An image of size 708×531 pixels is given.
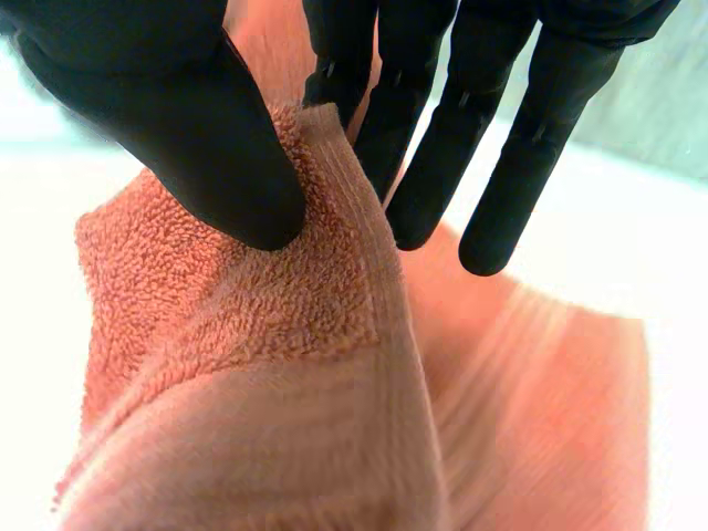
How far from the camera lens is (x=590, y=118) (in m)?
0.626

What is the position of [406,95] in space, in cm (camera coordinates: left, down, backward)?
(-1.7, -5.1, -13.3)

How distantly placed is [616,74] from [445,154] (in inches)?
24.07

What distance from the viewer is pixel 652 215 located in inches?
16.07

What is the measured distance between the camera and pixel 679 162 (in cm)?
57.7

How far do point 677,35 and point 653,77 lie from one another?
0.163ft

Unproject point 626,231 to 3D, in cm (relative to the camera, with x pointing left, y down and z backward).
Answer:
(-23.0, -2.5, -36.0)

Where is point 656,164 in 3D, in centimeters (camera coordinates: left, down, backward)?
(-42.2, -13.5, -59.4)

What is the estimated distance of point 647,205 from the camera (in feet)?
1.422

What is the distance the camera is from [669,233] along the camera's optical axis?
1.223 ft

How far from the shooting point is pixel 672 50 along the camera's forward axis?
1.794ft

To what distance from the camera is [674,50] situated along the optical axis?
0.545 metres

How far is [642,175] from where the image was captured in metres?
0.547

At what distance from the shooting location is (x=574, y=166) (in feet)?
1.701
